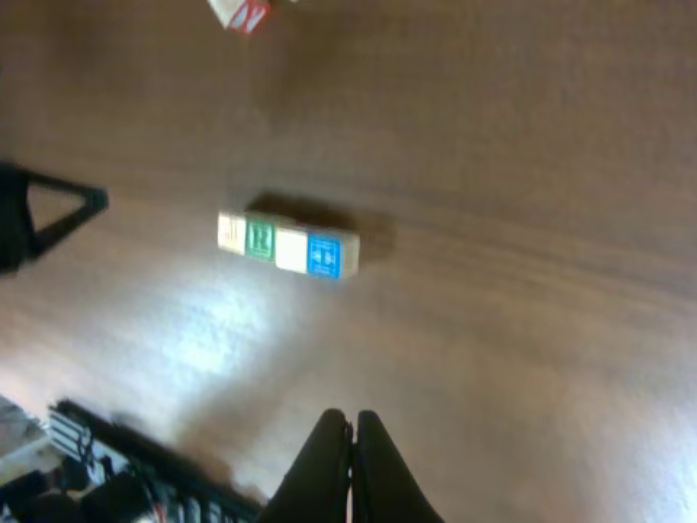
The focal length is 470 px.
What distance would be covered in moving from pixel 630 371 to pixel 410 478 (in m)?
0.292

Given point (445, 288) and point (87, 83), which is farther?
point (87, 83)

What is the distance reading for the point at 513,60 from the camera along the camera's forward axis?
0.293m

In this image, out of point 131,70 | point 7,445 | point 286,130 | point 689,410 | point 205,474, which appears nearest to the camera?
point 689,410

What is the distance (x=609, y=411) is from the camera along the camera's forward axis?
31.1cm

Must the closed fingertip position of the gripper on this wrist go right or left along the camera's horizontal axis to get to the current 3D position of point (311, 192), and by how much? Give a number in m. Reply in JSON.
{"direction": "left", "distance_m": 0.030}

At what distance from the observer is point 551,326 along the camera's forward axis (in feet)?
1.041

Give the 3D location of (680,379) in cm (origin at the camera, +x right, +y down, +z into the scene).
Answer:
(20.3, 7.3, 28.7)

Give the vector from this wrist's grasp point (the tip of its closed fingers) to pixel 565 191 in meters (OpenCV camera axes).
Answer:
(0.137, -0.079, 0.200)

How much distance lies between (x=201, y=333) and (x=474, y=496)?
0.984 ft

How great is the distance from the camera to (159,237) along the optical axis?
0.488 meters

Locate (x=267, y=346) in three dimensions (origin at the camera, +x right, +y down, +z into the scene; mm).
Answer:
(-76, 81, 447)

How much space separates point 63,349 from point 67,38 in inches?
15.42

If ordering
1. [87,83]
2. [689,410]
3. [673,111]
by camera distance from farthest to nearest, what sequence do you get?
[87,83], [689,410], [673,111]

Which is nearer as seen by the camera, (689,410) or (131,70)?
(689,410)

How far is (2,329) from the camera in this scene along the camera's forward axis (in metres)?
0.707

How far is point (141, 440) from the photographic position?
588 millimetres

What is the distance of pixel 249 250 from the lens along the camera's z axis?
393 millimetres

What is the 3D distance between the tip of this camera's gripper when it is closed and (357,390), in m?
0.323

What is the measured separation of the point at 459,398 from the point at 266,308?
189 millimetres

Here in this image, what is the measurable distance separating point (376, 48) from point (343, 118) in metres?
0.055

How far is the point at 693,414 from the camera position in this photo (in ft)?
0.943

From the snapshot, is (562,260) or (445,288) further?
(445,288)

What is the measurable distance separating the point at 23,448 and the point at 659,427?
2.659m

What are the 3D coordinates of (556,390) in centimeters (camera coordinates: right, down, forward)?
(14.4, 8.9, 32.5)

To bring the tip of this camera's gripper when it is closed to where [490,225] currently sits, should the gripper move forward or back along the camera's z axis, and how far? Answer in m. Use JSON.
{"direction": "forward", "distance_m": 0.228}

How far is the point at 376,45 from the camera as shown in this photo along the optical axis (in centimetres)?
33.3
